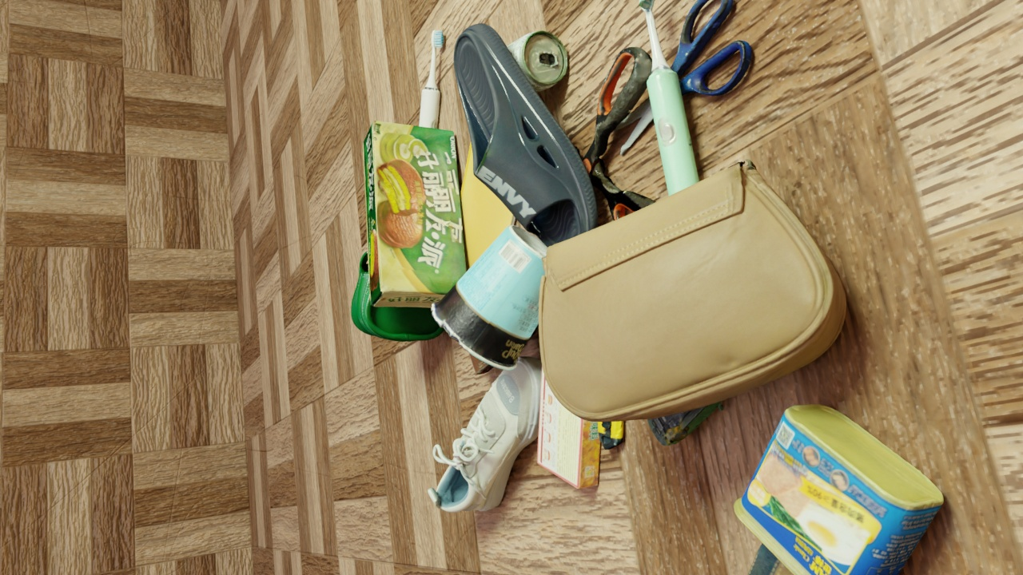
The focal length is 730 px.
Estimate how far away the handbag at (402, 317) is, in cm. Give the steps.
Edges: (360, 259), (442, 332)
Real span parallel to the image plane ≈ 15.0 cm
Apparent span = √((442 - 360)² + (332 - 259)²) = 110 px
Depth = focal length · real span / apparent span = 730 · 15.0 / 110 = 99.5 cm
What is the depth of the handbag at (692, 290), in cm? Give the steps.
Edges: (543, 371), (820, 249)
Real span parallel to the image plane ≈ 21.3 cm
Apparent span = √((820 - 543)² + (371 - 249)²) = 303 px
Depth = focal length · real span / apparent span = 730 · 21.3 / 303 = 51.3 cm
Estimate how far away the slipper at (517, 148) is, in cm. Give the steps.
Edges: (458, 36), (588, 230)
Real span parallel to the image plane ≈ 23.3 cm
Apparent span = √((588 - 458)² + (230 - 36)²) = 234 px
Depth = focal length · real span / apparent span = 730 · 23.3 / 234 = 72.7 cm
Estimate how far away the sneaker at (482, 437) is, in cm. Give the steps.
Edges: (533, 358), (448, 512)
Real span parallel to the image plane ≈ 20.0 cm
Apparent span = √((533 - 448)² + (512 - 358)²) = 176 px
Depth = focal length · real span / apparent span = 730 · 20.0 / 176 = 83.0 cm
